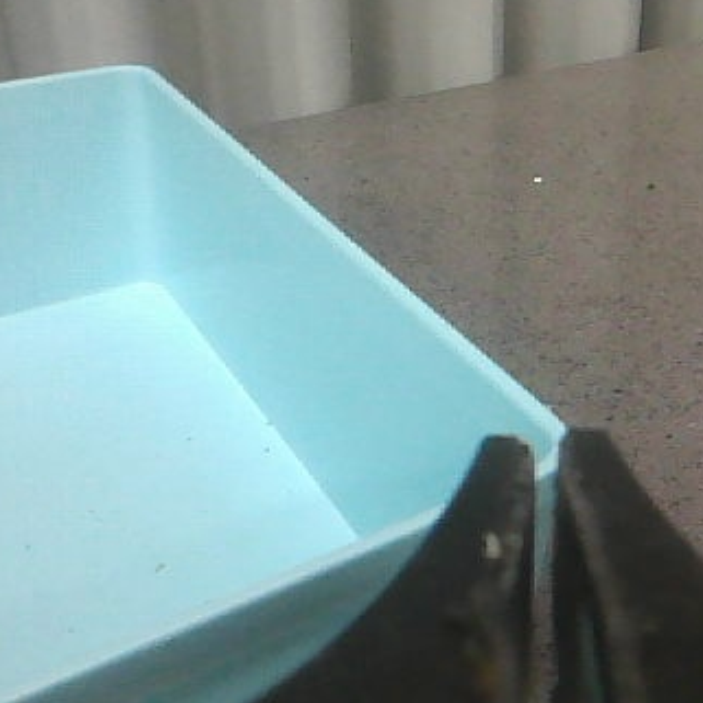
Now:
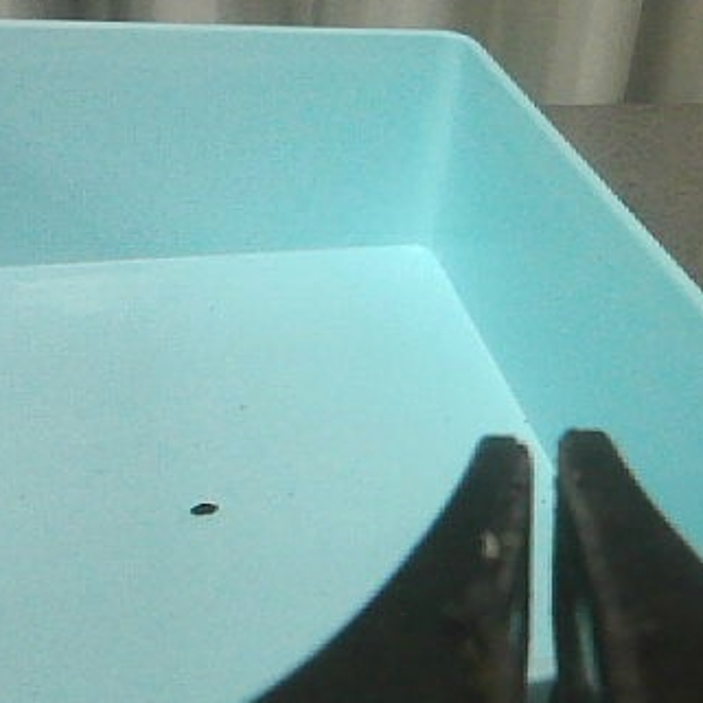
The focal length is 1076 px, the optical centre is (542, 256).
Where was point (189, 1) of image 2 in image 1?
out of view
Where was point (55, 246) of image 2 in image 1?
out of view
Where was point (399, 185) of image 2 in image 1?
[109, 225]
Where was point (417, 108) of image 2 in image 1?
[106, 146]
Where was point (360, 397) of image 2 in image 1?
[95, 438]
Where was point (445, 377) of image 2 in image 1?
[183, 400]
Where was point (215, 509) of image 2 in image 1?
out of view
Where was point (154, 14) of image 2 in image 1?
out of view
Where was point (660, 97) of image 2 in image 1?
[389, 93]
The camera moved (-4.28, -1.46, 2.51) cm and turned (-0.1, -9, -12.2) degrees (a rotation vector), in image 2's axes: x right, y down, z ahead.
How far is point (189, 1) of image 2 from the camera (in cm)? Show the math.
Match in image 1: out of view, so can't triangulate
Depth by eye ≈ 59.4 cm
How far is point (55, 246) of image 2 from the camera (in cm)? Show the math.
Match in image 1: out of view, so can't triangulate
Depth by eye ≈ 42.4 cm
